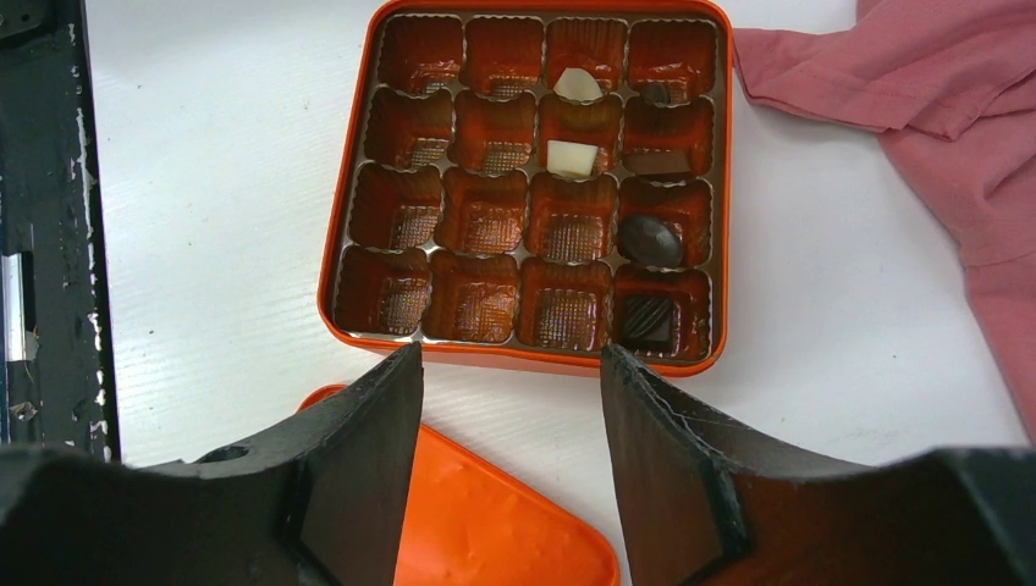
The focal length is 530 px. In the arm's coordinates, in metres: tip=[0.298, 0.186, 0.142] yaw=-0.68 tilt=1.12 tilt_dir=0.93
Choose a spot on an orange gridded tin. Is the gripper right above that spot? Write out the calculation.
Orange gridded tin: at (480, 265)
Where the gripper would land: (533, 384)
Gap right in the picture ≈ -0.026 m
Gap up in the picture ≈ 0.059 m
Picture right, in the arm's axes = (cos(yaw), sin(yaw)) = (cos(-0.68), sin(-0.68)) = (0.778, -0.629)
Picture up, in the arm's axes = (-sin(yaw), cos(yaw)) = (0.629, 0.778)
Move = gap right × picture right + gap up × picture up = -0.026 × (0.778, -0.629) + 0.059 × (0.629, 0.778) = (0.017, 0.062) m
New position = tip + move = (0.298, 0.186) + (0.017, 0.062) = (0.315, 0.248) m
Length of the move = √(0.017² + 0.062²) = 0.064 m
Lined up (within 0.02 m)? 0.064 ≥ 0.02, so no
